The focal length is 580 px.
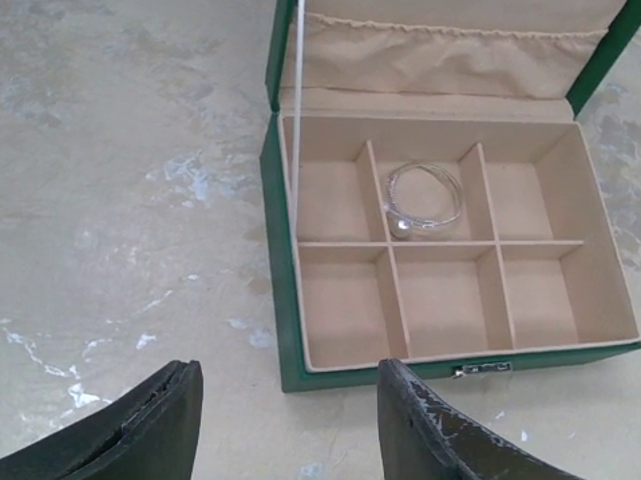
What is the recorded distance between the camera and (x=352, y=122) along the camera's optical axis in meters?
0.385

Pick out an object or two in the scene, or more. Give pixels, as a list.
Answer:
- green jewelry box [412, 372]
- silvery bangle [422, 201]

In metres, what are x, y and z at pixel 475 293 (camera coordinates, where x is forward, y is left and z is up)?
(0.415, -0.112, -0.039)

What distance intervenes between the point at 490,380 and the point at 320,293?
0.134m

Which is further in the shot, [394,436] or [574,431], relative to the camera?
[574,431]

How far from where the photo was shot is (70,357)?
0.342m

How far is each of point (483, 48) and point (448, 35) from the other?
0.028 meters

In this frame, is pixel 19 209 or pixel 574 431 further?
pixel 574 431

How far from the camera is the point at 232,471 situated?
13.29 inches

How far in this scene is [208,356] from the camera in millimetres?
361

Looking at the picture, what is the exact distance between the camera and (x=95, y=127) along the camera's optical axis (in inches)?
15.85

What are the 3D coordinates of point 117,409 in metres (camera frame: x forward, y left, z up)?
(0.102, 0.037, -0.031)

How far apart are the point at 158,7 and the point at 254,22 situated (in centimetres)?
7.5

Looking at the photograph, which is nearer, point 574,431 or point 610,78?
point 574,431

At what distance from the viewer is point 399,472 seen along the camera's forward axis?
0.353 ft

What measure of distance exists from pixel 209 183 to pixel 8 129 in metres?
0.138

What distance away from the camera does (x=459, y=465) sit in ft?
0.256

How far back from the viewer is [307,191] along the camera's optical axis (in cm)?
41.7
